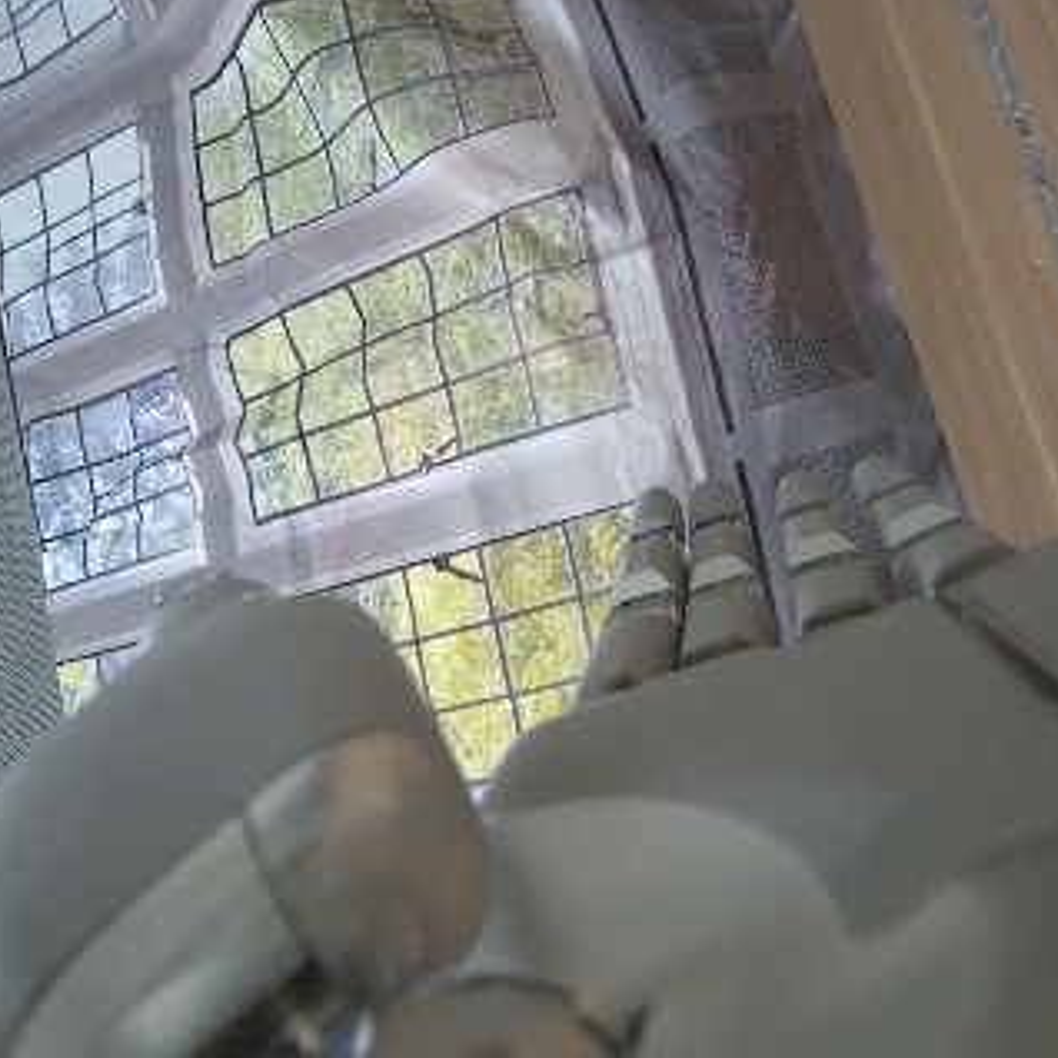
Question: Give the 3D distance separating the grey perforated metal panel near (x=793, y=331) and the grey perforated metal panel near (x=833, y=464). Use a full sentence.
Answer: The distance separating the grey perforated metal panel near (x=793, y=331) and the grey perforated metal panel near (x=833, y=464) is roughly 9.5 cm.

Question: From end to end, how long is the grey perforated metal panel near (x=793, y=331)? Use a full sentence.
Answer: The maximum extent of the grey perforated metal panel near (x=793, y=331) is roughly 19.9 cm.

